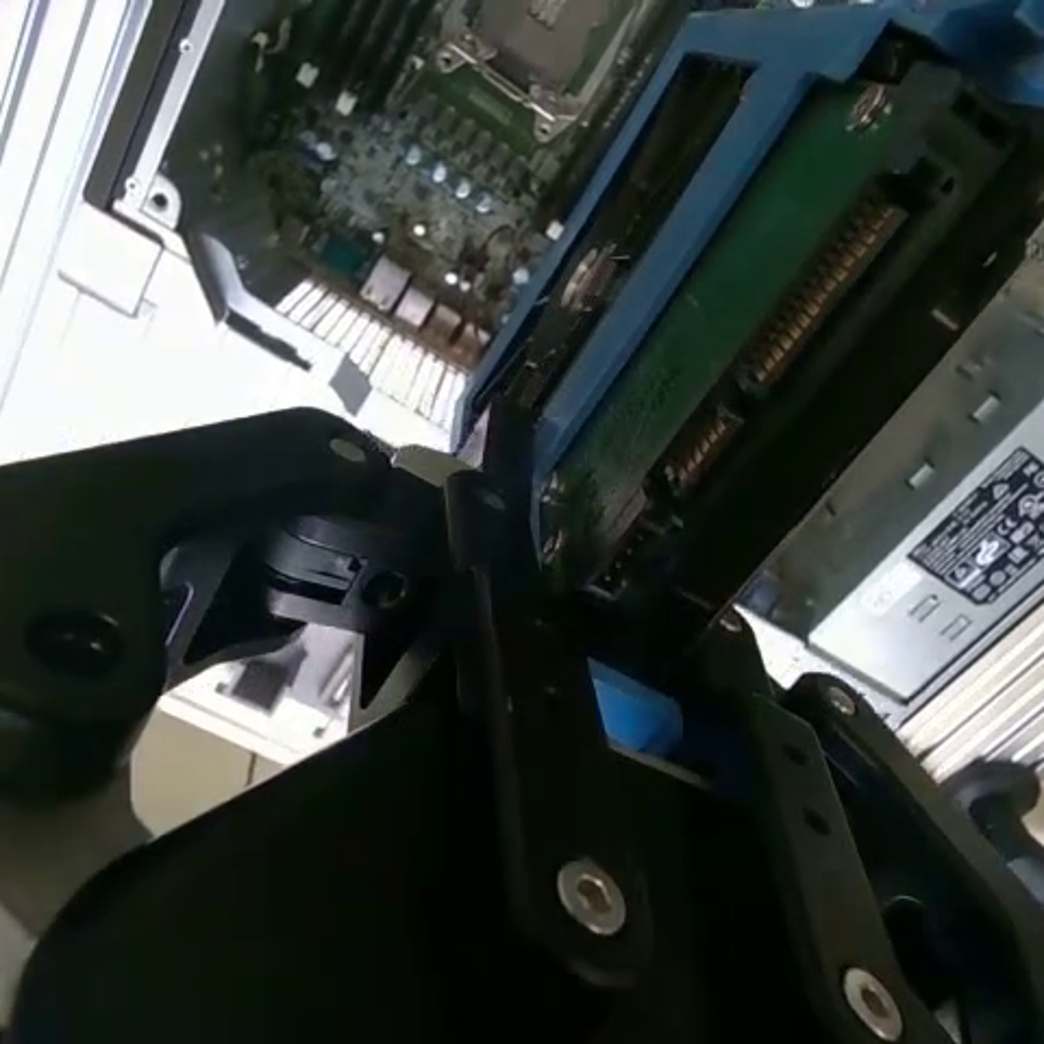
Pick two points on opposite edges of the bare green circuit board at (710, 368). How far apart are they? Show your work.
Real size ≈ 6.9 cm
Edges: (570, 570), (895, 104)
Size in the image = sqrt((895 - 570)^2 + (570 - 104)^2) = 568 px
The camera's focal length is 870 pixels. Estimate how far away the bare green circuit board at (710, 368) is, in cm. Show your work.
Distance = focal length * real size / size in the image = 870 * 6.9 / 568 = 10.6 cm
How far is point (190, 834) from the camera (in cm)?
6.5
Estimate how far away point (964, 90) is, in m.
0.090
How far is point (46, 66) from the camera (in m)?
0.440
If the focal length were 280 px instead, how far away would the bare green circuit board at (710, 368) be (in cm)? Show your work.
Distance = focal length * real size / size in the image = 280 * 6.9 / 568 = 3.4 cm
